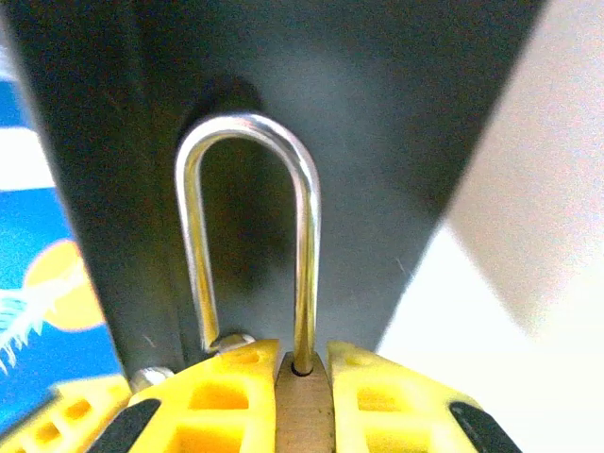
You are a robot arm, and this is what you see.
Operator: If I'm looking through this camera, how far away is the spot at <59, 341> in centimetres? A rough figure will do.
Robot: From the lens, the spot at <59, 341> is about 64cm away.
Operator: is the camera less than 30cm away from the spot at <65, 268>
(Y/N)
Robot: N
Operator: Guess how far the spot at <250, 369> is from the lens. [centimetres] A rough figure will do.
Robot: From the lens, the spot at <250, 369> is about 8cm away.
